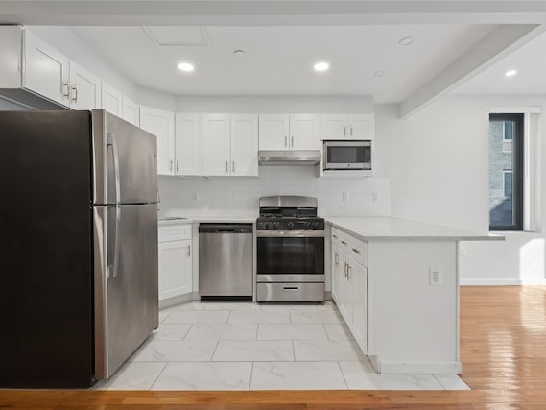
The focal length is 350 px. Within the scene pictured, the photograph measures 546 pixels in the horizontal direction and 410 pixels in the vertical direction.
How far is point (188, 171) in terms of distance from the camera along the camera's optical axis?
167 inches

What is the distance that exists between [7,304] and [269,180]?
10.0 ft

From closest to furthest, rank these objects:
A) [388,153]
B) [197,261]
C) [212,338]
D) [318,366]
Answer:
[318,366]
[212,338]
[197,261]
[388,153]

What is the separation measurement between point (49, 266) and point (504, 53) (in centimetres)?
339

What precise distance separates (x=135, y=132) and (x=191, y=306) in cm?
205

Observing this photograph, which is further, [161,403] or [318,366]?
[318,366]

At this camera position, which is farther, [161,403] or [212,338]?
[212,338]

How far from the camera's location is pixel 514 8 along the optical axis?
6.72 feet

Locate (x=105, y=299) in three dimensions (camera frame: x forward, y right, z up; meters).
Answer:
(2.12, -1.01, -0.57)

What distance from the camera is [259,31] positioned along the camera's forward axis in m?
2.64

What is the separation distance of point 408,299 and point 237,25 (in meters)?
2.04

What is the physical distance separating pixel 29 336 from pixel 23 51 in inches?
67.2

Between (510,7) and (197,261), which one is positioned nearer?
(510,7)

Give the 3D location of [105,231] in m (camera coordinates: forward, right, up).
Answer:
(2.12, -1.01, -0.16)

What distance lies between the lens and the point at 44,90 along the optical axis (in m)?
2.28

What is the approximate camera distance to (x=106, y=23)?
2180 millimetres

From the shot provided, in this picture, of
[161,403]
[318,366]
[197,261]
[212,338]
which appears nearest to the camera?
[161,403]

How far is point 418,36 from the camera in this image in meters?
2.72

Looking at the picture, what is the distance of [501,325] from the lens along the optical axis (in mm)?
3202

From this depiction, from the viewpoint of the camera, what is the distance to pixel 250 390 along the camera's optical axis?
2126 mm

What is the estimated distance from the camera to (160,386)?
7.12 feet

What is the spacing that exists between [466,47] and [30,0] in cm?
313

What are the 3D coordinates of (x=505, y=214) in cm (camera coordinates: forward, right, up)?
(476, 310, -13)
